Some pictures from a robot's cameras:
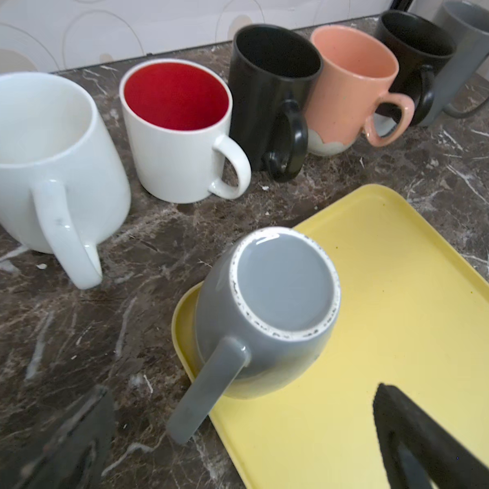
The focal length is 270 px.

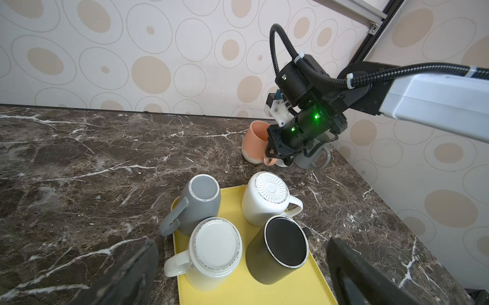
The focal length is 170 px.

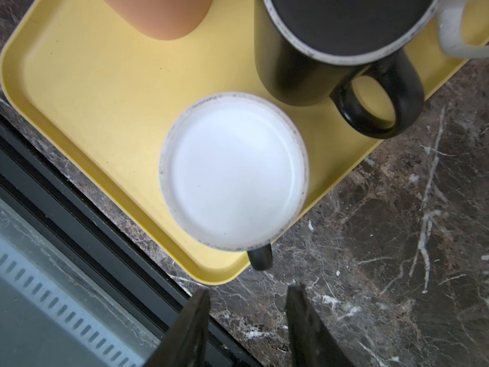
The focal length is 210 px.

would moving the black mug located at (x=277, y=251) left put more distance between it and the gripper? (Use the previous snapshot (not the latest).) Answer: No
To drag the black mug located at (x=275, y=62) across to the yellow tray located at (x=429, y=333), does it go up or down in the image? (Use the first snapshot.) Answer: Down
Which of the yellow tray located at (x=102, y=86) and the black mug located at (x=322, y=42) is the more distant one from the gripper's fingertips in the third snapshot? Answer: The yellow tray
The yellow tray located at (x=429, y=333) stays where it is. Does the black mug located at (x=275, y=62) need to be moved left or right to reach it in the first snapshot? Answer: Right
